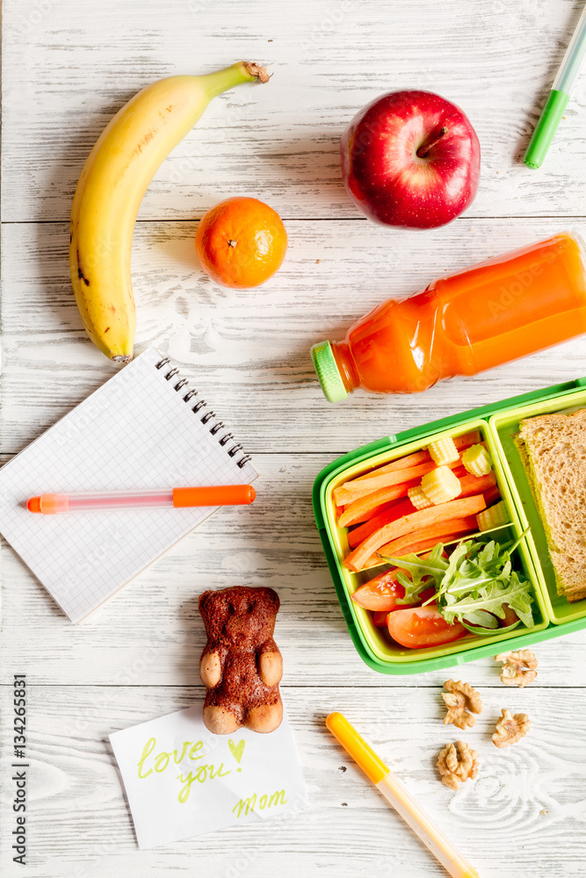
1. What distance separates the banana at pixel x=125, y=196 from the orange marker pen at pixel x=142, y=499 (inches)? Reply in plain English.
The banana at pixel x=125, y=196 and the orange marker pen at pixel x=142, y=499 sit about 7.0 in from each other.
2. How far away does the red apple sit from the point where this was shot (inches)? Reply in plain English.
Looking through the camera, the red apple is about 17.3 in away.
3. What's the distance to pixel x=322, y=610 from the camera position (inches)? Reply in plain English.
Pixel x=322, y=610 has a depth from the camera of 19.7 in.
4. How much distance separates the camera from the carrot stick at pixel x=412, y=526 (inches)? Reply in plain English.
The carrot stick at pixel x=412, y=526 sits 18.0 in from the camera.
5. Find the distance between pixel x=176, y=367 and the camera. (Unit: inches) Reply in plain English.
The distance between the lens and pixel x=176, y=367 is 19.8 in.
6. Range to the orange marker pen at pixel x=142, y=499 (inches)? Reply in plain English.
Looking through the camera, the orange marker pen at pixel x=142, y=499 is about 19.3 in away.
